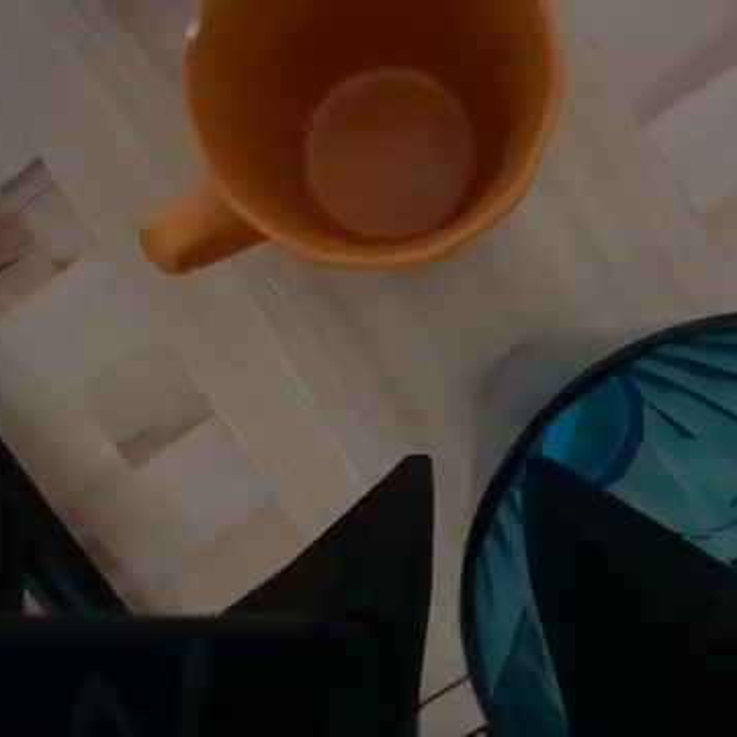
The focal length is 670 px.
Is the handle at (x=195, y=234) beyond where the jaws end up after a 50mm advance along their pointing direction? Yep
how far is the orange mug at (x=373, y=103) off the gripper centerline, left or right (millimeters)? left 26
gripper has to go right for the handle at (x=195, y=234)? Nope
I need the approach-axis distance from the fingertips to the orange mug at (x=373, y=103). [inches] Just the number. 6.3
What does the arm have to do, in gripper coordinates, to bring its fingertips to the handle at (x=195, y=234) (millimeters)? left 68; up 31; forward 77
